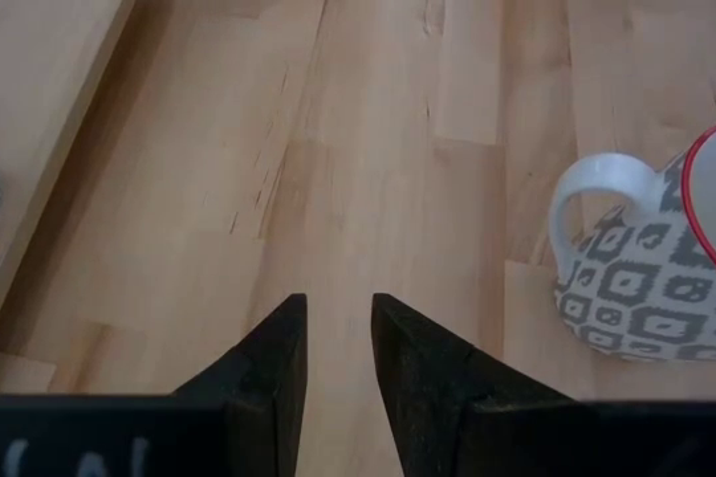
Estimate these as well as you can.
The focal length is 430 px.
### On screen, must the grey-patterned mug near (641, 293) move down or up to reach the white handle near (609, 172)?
up

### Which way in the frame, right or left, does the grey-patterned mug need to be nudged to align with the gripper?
left

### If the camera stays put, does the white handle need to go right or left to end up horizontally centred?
left

